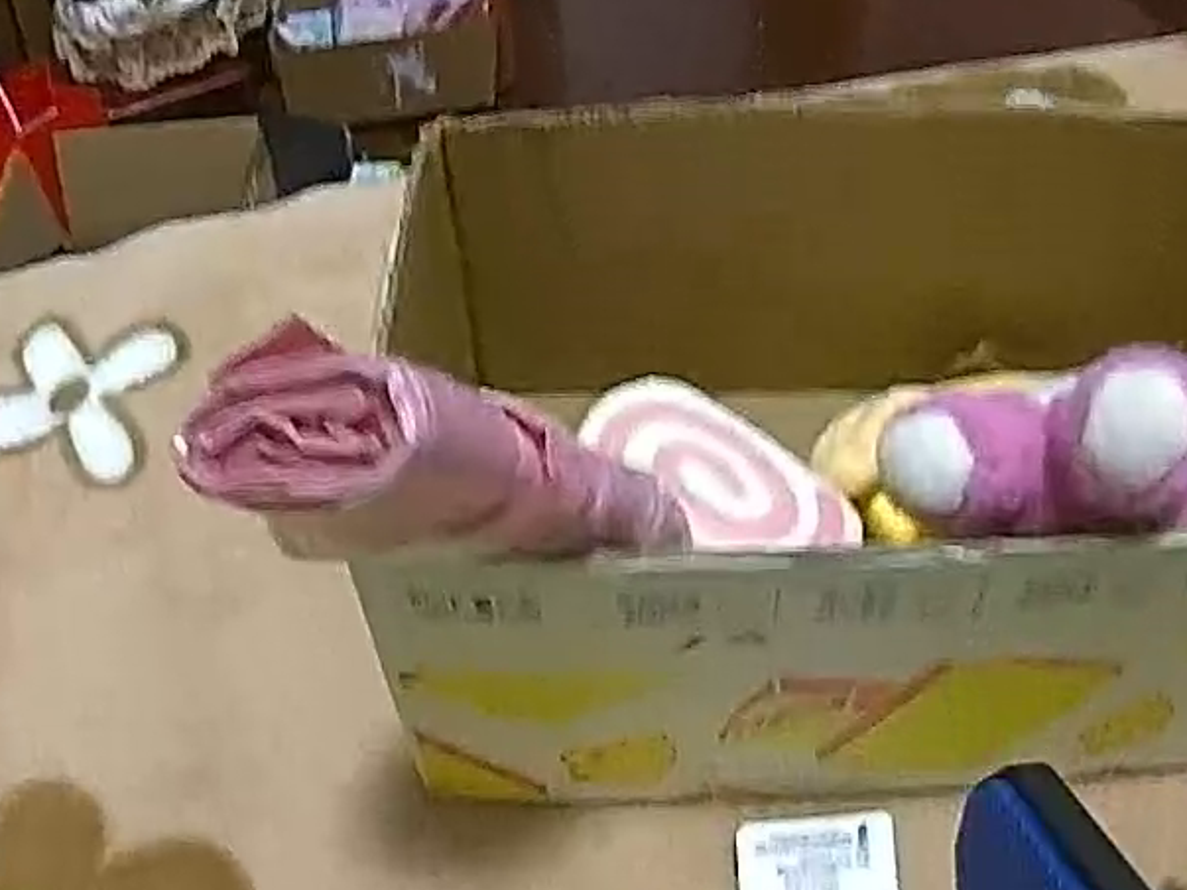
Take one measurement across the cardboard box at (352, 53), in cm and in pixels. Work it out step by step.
True span ≈ 24.1 cm
Opposite edges: (271, 43), (498, 72)
Span in the image = √((498 − 271)² + (72 − 43)²) = 229 px
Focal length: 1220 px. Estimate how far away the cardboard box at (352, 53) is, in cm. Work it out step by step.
Depth = focal length × true span / span in the image = 1220 × 24.1 / 229 = 128.4 cm
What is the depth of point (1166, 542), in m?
0.200
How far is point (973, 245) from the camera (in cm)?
32.6
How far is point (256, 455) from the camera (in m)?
0.173
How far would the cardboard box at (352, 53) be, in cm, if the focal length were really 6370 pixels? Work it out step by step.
Depth = focal length × true span / span in the image = 6370 × 24.1 / 229 = 670.4 cm
